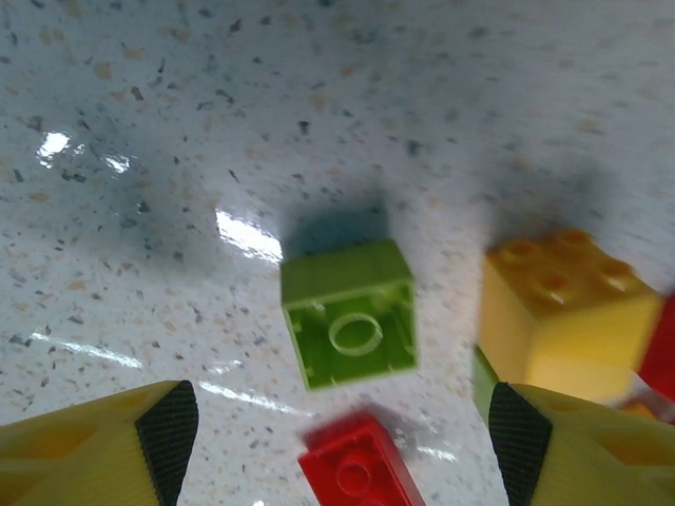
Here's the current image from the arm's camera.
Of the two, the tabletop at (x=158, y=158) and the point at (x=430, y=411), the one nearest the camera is the tabletop at (x=158, y=158).
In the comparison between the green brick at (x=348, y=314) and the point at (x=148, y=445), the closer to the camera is the point at (x=148, y=445).
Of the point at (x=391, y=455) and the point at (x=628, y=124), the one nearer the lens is the point at (x=628, y=124).
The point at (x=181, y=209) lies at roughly 10.3 centimetres from the camera.
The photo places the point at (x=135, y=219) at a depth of 10.3 centimetres.
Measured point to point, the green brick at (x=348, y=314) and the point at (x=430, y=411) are 8.4 centimetres apart.
